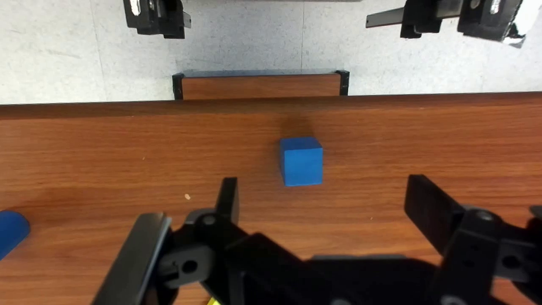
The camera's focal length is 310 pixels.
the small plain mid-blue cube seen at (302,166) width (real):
3.1 cm.
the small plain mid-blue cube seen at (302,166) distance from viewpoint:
22.5 cm.
